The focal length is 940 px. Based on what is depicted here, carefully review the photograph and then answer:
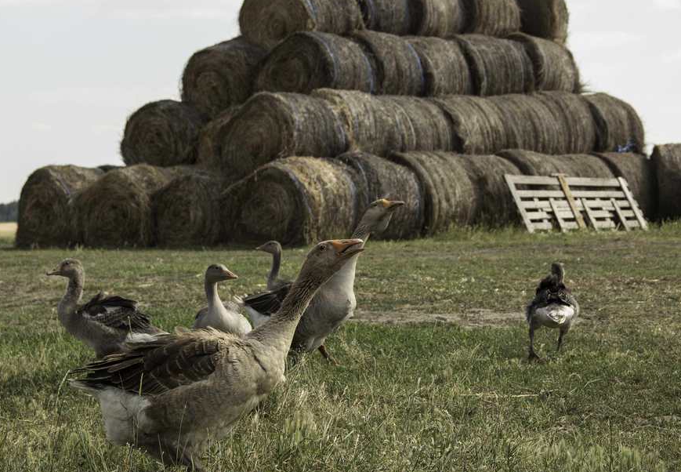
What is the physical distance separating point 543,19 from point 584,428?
2635 centimetres

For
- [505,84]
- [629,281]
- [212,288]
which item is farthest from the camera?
[505,84]

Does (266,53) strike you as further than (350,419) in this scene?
Yes

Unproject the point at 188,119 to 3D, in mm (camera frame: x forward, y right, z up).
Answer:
(25586, -4153, 3180)

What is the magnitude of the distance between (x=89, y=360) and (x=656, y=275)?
8.97 meters

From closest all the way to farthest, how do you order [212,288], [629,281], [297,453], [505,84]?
[297,453]
[212,288]
[629,281]
[505,84]

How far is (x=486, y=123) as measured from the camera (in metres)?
26.0

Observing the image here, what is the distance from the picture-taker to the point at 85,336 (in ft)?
24.1

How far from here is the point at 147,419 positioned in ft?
15.1

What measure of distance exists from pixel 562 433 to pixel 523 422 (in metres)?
0.28

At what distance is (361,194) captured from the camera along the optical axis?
21.1 metres

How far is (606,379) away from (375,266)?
7.95m

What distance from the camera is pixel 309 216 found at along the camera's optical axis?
19.9 metres

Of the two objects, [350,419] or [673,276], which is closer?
[350,419]

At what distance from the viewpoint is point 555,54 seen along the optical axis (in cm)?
2957

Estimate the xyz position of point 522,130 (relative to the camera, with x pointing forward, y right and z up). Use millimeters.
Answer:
(27115, 5273, 3057)

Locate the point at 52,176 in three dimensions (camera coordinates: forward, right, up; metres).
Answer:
(23.83, -7.31, 1.52)

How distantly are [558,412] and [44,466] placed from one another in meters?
3.54

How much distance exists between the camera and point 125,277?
13.9 m

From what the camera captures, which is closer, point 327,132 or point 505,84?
point 327,132

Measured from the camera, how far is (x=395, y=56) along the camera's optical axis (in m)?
24.7

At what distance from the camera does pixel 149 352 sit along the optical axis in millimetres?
4859

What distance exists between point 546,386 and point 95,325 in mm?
3485
